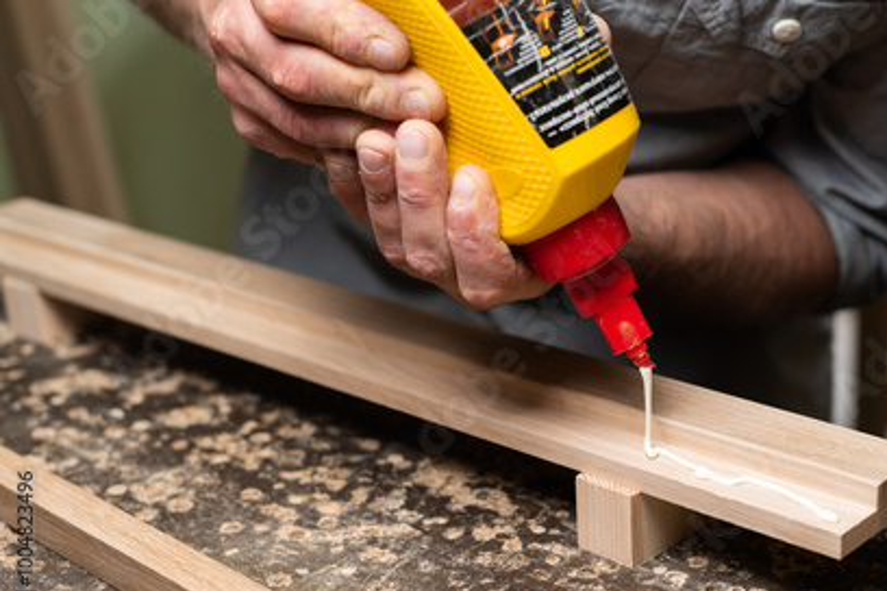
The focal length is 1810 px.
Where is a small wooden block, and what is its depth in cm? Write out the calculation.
Position in the image: (627, 522)
Edges: (579, 509), (685, 535)
Span in pixels = sqrt((685 - 579)^2 + (535 - 509)^2) = 109 px
Physical span: about 5.1 cm
Distance = focal length * physical span / span in pixels = 1810 * 5.1 / 109 = 84.7 cm
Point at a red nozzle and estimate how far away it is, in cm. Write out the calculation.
Position in the image: (596, 277)
Edges: (568, 224), (646, 366)
Span in pixels = sqrt((646 - 568)^2 + (366 - 224)^2) = 162 px
Physical span: about 7.3 cm
Distance = focal length * physical span / span in pixels = 1810 * 7.3 / 162 = 81.6 cm
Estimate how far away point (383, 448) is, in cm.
95.1
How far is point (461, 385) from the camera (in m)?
0.909
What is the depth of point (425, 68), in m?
0.795
